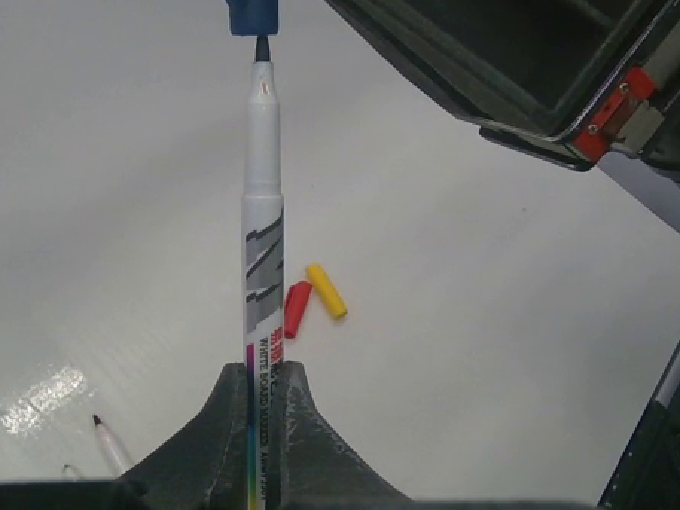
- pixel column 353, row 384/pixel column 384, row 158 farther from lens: Pixel column 384, row 158.
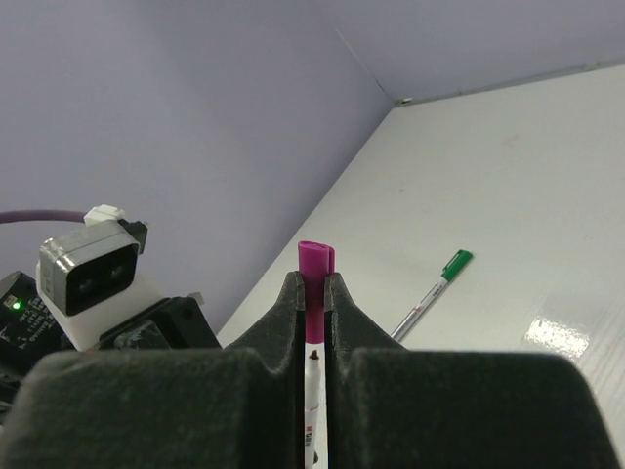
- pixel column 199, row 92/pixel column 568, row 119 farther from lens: Pixel column 199, row 92.
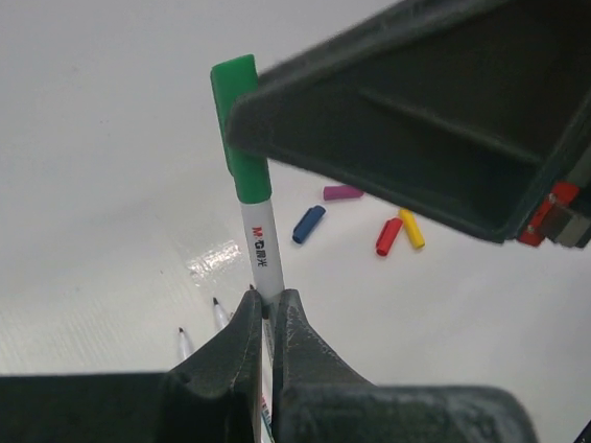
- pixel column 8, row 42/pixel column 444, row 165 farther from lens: Pixel column 8, row 42.
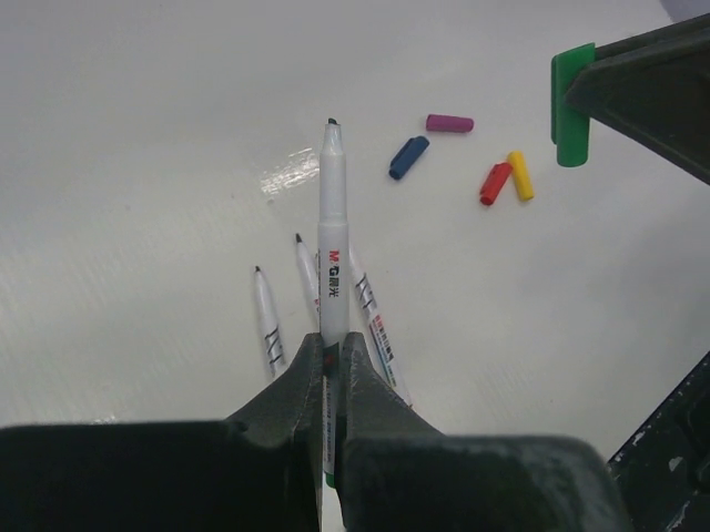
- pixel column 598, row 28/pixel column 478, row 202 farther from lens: Pixel column 598, row 28.
